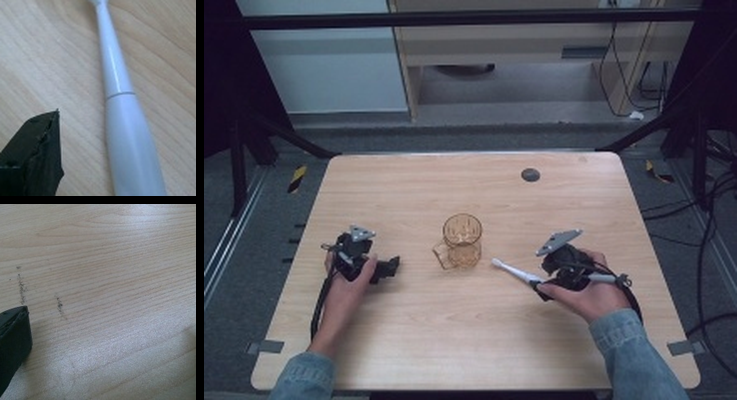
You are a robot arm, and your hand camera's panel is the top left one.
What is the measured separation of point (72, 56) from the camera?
0.18 m

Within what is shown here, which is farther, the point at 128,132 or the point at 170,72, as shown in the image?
the point at 170,72

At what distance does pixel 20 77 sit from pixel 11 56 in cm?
1.4

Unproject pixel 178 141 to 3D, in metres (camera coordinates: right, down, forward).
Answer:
(0.046, 0.024, 0.167)

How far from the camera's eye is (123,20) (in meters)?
0.19

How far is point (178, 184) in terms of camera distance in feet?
0.52

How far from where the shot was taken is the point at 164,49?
0.606ft

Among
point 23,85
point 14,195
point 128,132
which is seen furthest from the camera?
point 23,85

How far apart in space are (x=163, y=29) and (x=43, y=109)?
88 mm

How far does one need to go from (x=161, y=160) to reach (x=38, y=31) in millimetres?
105

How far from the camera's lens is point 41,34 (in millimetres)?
184

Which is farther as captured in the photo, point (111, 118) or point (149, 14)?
point (149, 14)

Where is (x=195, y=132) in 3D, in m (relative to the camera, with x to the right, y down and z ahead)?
(0.056, 0.020, 0.169)

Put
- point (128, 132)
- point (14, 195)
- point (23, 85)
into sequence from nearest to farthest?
point (14, 195) < point (128, 132) < point (23, 85)

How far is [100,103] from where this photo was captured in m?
0.17

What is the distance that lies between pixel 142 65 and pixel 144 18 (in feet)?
0.11

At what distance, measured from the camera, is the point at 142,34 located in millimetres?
188

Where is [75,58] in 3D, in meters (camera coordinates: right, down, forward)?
(-0.013, -0.023, 0.180)

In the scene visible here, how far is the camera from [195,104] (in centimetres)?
17.4

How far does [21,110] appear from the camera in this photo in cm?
16.9
